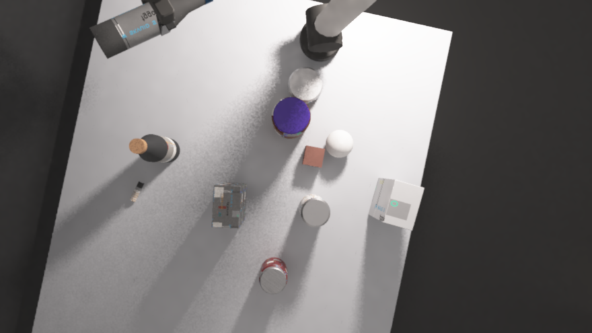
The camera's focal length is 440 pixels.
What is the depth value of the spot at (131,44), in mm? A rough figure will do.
808 mm
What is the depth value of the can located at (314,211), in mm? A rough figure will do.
967 mm
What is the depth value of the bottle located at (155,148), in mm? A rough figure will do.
909 mm
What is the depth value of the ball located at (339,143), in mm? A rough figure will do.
1025 mm
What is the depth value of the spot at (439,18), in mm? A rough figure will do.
1815 mm
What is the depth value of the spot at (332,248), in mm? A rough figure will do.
1091 mm
